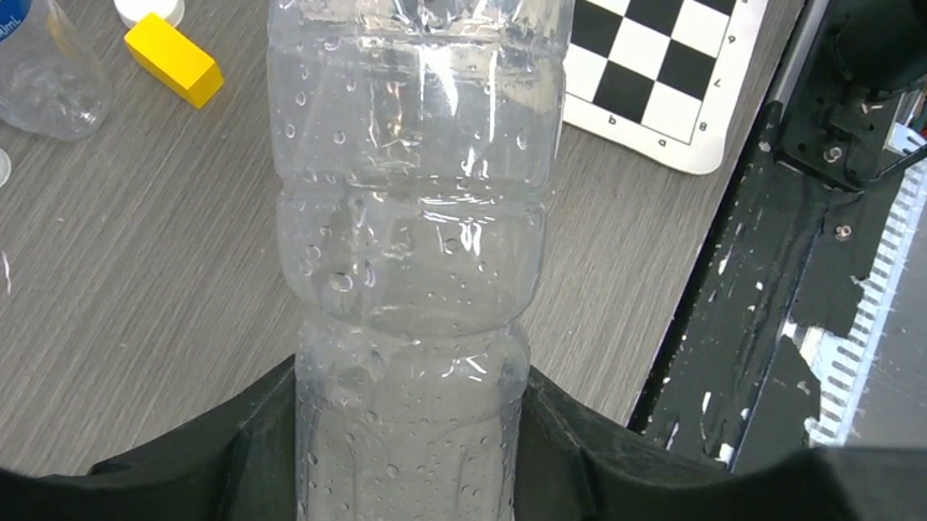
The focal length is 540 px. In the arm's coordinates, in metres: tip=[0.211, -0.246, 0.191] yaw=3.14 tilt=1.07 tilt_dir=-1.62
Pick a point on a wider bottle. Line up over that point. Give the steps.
Wider bottle: at (418, 81)
Where the gripper would land: (401, 364)
Offset right in the image ≈ -0.002 m
Offset up in the image ≈ 0.042 m
Image right, in the arm's axes = (cos(yaw), sin(yaw)) = (cos(3.14), sin(3.14)) = (-1.000, 0.002)
Image up, in the arm's axes = (-sin(yaw), cos(yaw)) = (-0.002, -1.000)
Move = offset right × image right + offset up × image up = -0.002 × (-1.000, 0.002) + 0.042 × (-0.002, -1.000) = (0.002, -0.042) m
Goal = tip + move = (0.211, -0.246) + (0.002, -0.042) = (0.213, -0.288) m
Length of the move = √(0.002² + (-0.042)²) = 0.042 m
Lined up before the move (within 0.02 m)? 0.042 ≥ 0.02, so no
